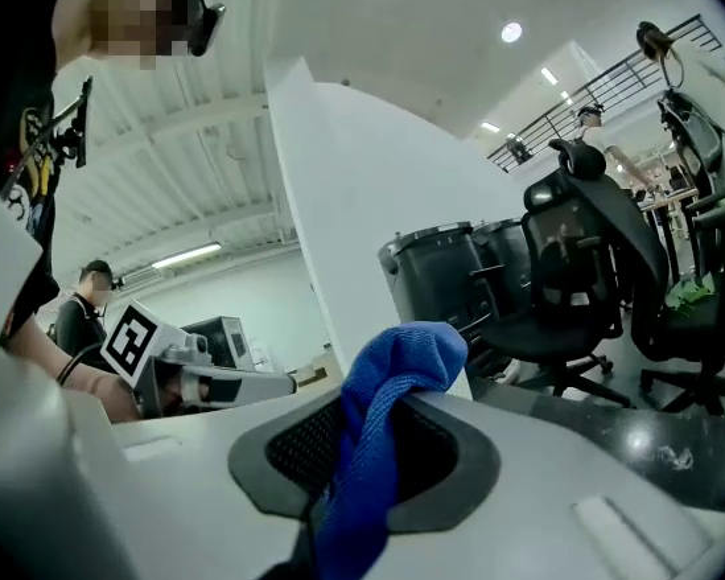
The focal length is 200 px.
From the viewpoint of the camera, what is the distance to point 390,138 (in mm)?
1848

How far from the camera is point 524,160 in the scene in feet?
12.03

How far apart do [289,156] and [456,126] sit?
6880mm

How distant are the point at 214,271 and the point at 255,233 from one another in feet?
3.76

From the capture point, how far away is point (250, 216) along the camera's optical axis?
255.6cm

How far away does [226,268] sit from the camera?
3.45 meters

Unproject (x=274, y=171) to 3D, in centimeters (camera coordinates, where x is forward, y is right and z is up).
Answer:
(201.3, -103.7, 137.3)

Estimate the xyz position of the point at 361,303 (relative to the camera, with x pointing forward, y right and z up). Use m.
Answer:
(0.677, -0.005, -0.045)

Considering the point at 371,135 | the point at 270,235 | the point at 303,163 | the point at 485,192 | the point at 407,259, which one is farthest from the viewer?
the point at 270,235

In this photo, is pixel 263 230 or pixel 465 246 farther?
pixel 263 230

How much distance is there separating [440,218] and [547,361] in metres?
1.57

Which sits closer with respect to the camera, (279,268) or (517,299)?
(517,299)

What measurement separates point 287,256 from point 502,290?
3.79m

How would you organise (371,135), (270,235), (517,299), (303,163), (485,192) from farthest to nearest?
(270,235)
(485,192)
(371,135)
(517,299)
(303,163)

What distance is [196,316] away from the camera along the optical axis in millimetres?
3210

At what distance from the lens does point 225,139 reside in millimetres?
1399

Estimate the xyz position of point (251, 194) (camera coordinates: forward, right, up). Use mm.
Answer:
(2363, -1509, 1279)

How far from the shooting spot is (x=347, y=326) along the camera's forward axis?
65.2 centimetres

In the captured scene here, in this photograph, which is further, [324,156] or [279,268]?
[279,268]

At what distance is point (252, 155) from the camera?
1.73 metres

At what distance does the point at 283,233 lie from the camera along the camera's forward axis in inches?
131.06

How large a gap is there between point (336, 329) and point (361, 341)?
95 millimetres

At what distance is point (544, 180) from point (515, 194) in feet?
8.21
